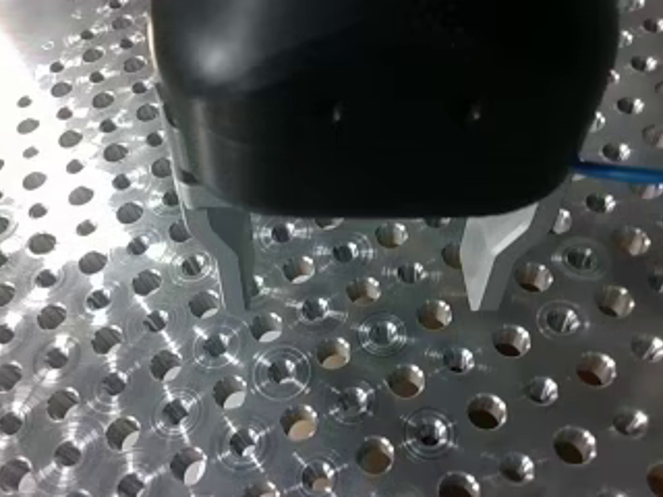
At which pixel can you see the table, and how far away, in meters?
(54,342), 0.175 meters

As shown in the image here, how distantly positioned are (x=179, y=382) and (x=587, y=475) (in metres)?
0.101

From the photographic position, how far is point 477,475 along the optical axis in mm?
142

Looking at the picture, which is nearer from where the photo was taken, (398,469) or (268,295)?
(398,469)

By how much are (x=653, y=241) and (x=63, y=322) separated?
16.5 centimetres

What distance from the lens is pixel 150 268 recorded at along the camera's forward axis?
18.6 centimetres

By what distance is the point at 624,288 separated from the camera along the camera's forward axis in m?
0.164

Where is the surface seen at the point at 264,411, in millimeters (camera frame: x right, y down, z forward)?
(-17, 41, 156)

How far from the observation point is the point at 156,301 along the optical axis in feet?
0.587

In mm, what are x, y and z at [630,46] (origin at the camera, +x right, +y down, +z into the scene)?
(98, -66, 212)

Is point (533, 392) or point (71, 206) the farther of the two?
point (71, 206)

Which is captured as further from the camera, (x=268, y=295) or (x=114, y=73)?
(x=114, y=73)

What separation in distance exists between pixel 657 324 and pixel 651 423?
0.085 ft

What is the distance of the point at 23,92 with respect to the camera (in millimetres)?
239

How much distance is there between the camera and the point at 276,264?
18.1cm

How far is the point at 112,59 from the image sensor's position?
0.244m

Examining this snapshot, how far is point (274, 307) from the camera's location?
17.3 cm

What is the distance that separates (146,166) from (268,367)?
0.087 metres
